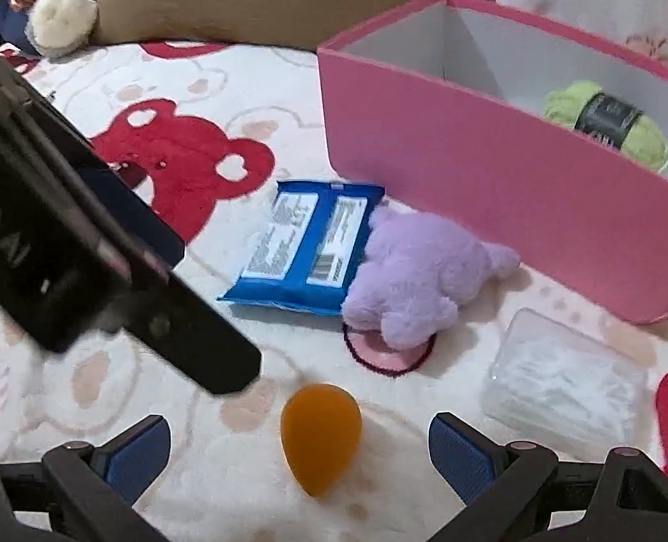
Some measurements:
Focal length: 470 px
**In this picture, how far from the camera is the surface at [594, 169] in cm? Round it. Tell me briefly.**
Roughly 23cm.

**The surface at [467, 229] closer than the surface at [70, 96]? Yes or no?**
yes

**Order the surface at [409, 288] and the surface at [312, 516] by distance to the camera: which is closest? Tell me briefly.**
the surface at [312, 516]

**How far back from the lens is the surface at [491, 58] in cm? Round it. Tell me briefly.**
41cm.

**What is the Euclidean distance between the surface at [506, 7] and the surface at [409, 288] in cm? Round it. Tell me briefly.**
Somewhere around 30cm.

